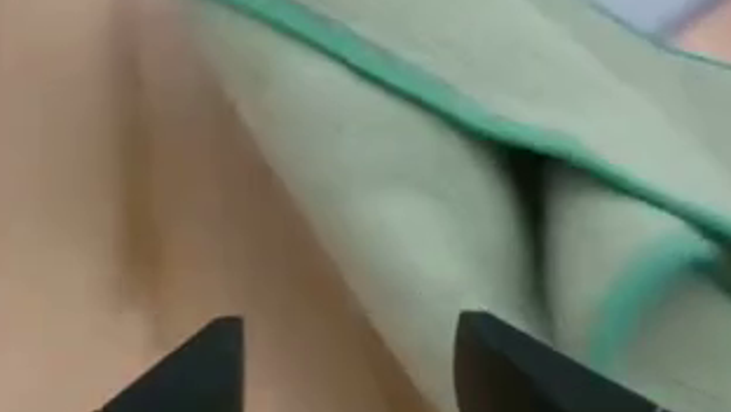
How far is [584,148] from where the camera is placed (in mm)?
184

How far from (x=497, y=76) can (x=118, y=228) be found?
104mm

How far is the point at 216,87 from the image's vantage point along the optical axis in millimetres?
236

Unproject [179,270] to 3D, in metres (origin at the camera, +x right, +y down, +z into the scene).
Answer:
(-0.049, 0.017, 0.193)

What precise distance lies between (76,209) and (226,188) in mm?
42

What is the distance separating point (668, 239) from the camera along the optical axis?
17.7 cm

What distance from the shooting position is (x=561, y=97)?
0.190 meters

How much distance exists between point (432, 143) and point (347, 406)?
0.212ft

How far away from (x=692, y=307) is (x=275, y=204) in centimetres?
11.2

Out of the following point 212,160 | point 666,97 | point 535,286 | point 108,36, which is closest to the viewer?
point 535,286

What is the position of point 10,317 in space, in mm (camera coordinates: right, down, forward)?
(-87, 27, 176)

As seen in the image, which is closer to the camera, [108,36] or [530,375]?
[530,375]

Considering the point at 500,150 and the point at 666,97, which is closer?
the point at 500,150

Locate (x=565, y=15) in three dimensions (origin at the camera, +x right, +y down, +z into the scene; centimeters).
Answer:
(7.2, -6.9, 28.8)

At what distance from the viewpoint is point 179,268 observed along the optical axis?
0.194m

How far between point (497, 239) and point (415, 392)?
0.042 m

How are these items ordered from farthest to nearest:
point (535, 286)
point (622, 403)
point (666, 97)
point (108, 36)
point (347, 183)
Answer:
point (666, 97) → point (108, 36) → point (535, 286) → point (347, 183) → point (622, 403)

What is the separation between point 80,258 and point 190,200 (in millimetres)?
34

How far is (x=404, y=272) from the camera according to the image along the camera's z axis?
16.1cm

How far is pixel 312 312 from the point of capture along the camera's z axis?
7.63 inches

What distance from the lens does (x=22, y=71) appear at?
225 mm

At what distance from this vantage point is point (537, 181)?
0.193 metres

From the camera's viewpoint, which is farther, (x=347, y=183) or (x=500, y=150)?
(x=500, y=150)
